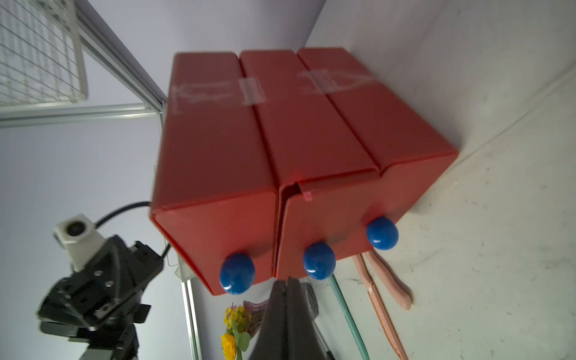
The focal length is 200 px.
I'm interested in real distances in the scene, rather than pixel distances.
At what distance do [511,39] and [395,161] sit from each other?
0.094m

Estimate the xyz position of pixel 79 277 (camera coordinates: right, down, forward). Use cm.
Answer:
(-27.2, 12.5, 26.7)

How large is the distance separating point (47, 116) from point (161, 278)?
56.0 centimetres

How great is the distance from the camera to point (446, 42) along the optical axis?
6.22 inches

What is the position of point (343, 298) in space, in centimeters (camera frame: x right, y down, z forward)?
(12.2, 23.6, 41.9)

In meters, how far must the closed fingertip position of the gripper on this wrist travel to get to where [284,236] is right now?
0.068

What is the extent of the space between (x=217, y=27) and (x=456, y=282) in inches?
19.51

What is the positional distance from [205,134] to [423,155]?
159 millimetres

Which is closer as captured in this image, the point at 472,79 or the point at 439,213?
the point at 472,79

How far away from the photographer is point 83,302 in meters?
0.261

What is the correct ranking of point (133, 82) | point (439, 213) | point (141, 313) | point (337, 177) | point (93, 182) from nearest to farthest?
1. point (337, 177)
2. point (439, 213)
3. point (141, 313)
4. point (133, 82)
5. point (93, 182)

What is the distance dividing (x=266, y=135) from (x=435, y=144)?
0.427ft

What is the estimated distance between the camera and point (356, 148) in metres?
0.148

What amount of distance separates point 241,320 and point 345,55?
64.2 cm

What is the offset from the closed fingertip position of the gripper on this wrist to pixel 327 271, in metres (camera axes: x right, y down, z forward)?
(0.038, 0.028, 0.084)

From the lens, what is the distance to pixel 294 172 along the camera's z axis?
131 millimetres

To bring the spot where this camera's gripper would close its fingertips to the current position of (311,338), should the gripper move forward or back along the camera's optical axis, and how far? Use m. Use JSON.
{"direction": "back", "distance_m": 0.033}

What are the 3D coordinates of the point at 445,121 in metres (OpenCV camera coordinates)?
(0.134, -0.042, 0.168)

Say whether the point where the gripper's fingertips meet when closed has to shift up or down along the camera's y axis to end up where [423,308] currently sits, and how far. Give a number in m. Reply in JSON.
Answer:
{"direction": "down", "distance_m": 0.084}

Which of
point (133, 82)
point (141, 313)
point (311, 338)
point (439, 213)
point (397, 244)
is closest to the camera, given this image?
point (311, 338)

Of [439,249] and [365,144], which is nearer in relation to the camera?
[365,144]

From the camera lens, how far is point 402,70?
0.200 meters

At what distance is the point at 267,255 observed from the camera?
0.629 ft

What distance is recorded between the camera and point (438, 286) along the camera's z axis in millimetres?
198

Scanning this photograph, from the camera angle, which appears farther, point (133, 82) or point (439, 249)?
point (133, 82)

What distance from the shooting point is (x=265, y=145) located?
14.9cm

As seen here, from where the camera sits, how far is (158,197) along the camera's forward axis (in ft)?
0.372
